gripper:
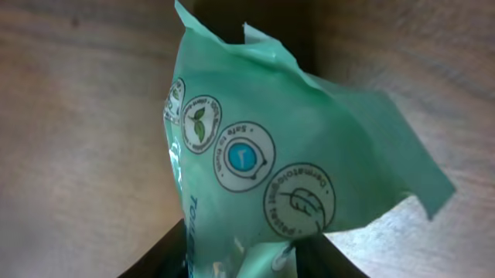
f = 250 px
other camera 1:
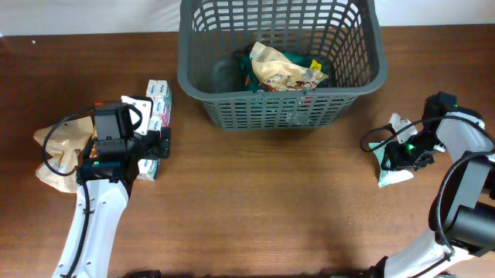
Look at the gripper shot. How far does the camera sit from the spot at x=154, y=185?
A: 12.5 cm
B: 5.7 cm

A

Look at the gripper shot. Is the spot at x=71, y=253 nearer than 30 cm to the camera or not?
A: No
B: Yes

B

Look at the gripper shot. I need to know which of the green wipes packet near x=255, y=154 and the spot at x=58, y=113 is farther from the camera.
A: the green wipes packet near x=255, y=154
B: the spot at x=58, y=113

B

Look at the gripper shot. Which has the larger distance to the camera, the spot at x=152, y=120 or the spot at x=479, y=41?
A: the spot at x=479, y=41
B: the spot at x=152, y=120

B

